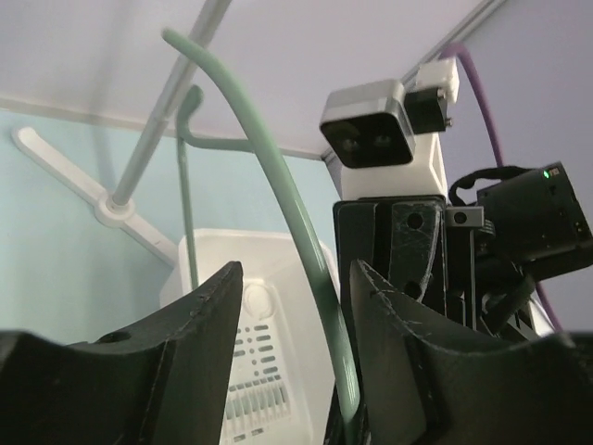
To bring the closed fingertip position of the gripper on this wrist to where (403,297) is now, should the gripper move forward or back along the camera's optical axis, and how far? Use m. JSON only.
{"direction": "back", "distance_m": 0.047}

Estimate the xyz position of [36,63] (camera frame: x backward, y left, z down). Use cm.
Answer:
(-57.3, 42.0, -25.8)

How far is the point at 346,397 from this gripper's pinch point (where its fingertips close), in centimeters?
5.5

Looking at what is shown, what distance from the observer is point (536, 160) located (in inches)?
28.90

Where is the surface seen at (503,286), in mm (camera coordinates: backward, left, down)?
(-260, -148, 44)

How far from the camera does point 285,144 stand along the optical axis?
1003 mm

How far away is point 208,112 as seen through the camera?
79.1cm

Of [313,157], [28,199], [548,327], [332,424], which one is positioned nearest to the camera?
[332,424]

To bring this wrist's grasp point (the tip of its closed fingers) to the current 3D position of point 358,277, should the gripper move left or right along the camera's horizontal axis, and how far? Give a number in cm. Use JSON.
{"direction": "right", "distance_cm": 2.3}

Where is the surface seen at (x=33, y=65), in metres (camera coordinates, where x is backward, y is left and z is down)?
(-0.575, 0.426, -0.256)

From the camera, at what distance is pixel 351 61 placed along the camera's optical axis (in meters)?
0.81

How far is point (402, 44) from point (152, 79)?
550mm

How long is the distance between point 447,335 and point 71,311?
1.842 feet

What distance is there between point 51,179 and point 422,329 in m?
0.66

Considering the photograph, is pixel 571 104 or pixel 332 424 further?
pixel 571 104

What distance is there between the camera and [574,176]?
0.69 m

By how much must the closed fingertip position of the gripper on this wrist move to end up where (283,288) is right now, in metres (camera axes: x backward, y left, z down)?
(-0.548, 0.028, 0.104)

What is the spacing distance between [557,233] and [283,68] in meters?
0.66

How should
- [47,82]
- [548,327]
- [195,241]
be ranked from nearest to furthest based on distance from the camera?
[548,327], [195,241], [47,82]

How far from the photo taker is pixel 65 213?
56.3cm

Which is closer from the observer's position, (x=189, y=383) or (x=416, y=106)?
(x=189, y=383)

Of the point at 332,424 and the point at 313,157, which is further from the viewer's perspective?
the point at 313,157

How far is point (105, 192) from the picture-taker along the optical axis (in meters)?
0.60

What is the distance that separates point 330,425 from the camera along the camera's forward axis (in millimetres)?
149

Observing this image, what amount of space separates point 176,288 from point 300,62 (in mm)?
542

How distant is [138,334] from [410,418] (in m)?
0.06

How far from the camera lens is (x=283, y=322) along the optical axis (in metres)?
0.68
